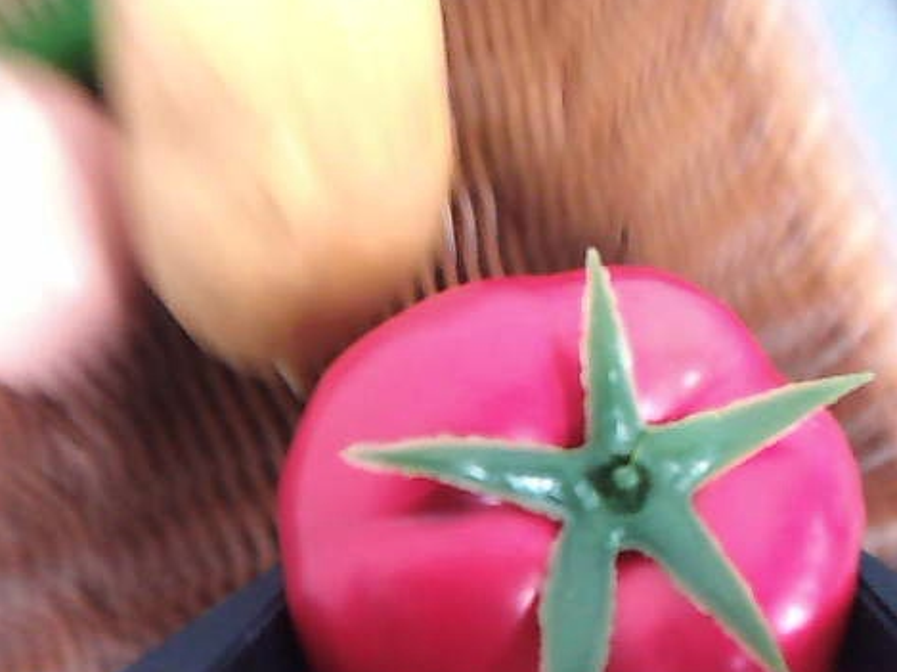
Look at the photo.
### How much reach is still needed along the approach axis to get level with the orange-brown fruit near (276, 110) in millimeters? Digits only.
41

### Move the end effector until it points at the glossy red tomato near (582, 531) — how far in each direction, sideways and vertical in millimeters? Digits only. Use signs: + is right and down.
[0, -14]

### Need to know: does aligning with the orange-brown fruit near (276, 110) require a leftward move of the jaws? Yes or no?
Yes.

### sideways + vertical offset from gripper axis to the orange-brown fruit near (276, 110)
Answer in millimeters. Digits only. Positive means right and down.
[-49, -59]

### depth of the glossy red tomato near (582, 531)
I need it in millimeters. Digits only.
106

